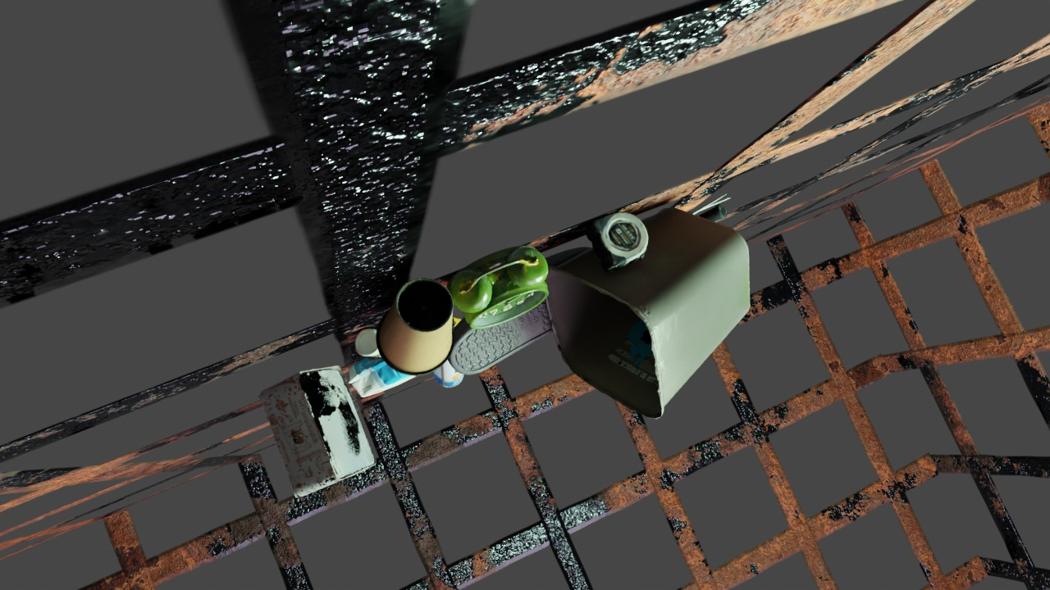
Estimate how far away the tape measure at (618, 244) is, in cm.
91.9
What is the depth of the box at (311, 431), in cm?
122.8
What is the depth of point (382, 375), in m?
1.236
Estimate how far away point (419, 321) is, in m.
0.802
